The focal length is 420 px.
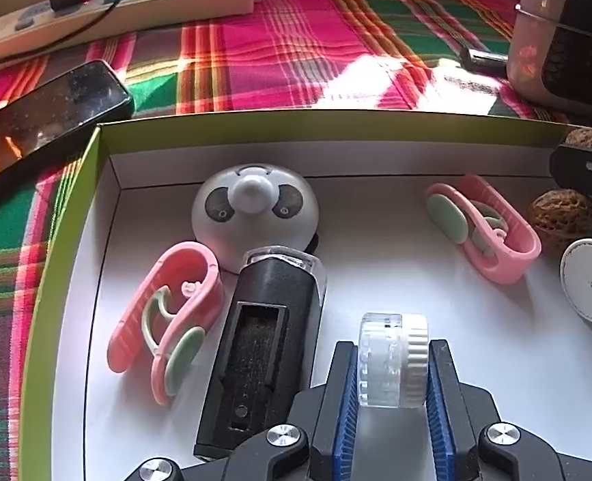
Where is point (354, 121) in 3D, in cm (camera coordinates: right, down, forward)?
(2.1, -4.5, 15.5)

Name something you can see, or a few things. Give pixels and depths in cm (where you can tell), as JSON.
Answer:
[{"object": "clear cylinder", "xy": [393, 360]}, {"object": "green-rimmed tray", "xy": [69, 220], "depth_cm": 12.3}]

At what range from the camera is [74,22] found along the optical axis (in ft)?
0.848

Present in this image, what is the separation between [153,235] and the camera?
0.515ft

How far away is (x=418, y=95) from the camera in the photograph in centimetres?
22.4

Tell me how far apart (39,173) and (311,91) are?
0.150m

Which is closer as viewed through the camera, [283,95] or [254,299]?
[254,299]

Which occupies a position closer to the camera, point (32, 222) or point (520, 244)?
point (520, 244)

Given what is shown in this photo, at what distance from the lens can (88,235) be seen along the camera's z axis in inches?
5.36

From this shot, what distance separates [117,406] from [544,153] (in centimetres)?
20.3

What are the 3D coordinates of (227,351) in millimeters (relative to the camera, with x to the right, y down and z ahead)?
(-19, 29, 108)

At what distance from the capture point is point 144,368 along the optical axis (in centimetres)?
12.5

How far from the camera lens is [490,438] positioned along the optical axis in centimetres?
6.9

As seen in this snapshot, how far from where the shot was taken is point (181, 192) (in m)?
0.169

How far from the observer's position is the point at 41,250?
0.510 feet

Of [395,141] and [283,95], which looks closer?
[395,141]

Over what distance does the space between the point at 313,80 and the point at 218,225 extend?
12.6 cm
